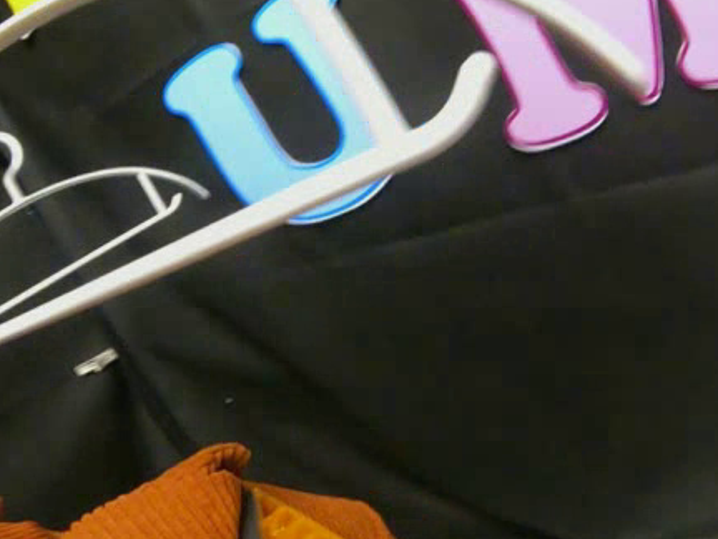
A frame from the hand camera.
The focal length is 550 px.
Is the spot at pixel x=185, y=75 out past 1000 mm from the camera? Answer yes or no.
No
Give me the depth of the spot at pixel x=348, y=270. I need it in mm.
Approximately 763 mm
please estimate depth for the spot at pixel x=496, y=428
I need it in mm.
Approximately 815 mm
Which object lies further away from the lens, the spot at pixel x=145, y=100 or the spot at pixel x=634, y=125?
The spot at pixel x=145, y=100
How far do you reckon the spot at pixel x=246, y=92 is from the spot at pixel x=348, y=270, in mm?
Approximately 316 mm
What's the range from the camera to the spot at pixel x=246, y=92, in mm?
Approximately 678 mm
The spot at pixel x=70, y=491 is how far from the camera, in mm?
Approximately 985 mm
